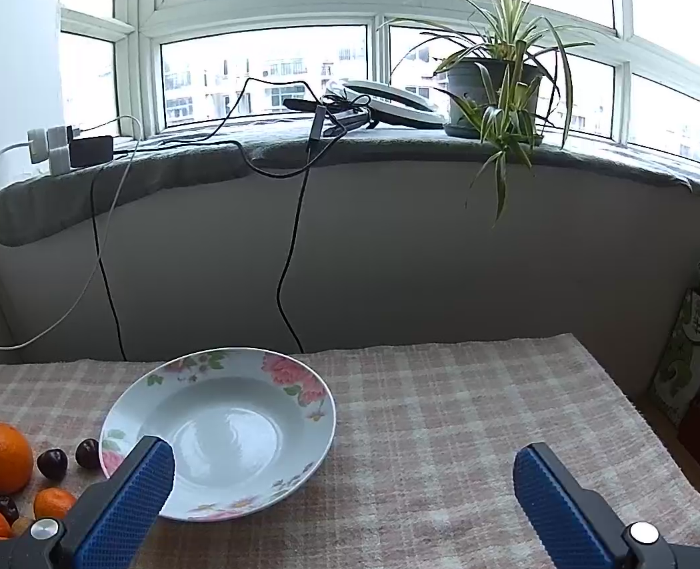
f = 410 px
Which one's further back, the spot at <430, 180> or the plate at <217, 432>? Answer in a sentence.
Of the spot at <430, 180> and the plate at <217, 432>, the more distant from the viewpoint is the spot at <430, 180>.
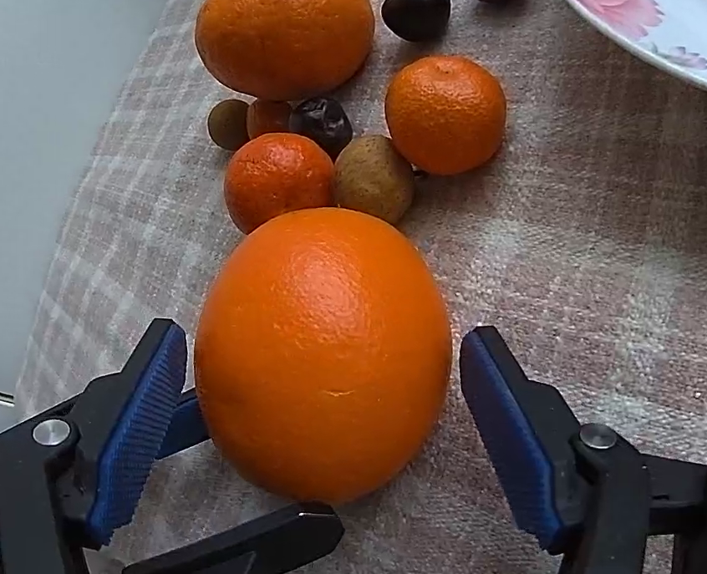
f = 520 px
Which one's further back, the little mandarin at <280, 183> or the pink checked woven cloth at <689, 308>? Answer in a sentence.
Of the little mandarin at <280, 183> and the pink checked woven cloth at <689, 308>, the more distant from the viewpoint is the little mandarin.
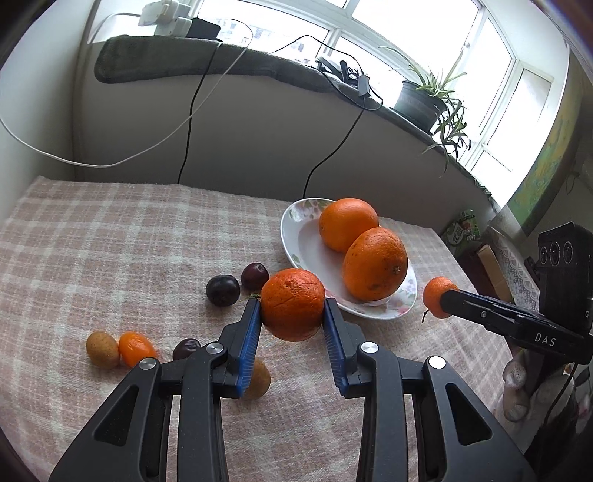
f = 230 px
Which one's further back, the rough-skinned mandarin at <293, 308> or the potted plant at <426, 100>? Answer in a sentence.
Of the rough-skinned mandarin at <293, 308> and the potted plant at <426, 100>, the more distant from the viewpoint is the potted plant.
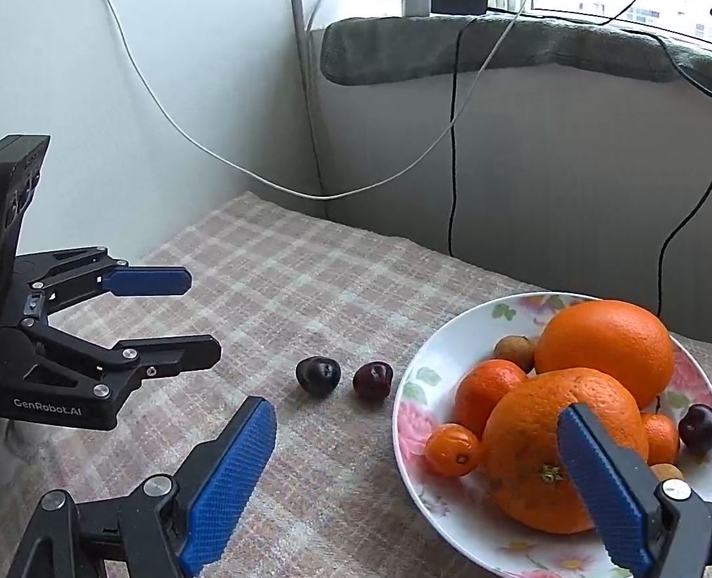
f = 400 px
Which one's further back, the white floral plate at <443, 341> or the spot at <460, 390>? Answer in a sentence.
Of the white floral plate at <443, 341> and the spot at <460, 390>, the more distant from the viewpoint is the white floral plate at <443, 341>.
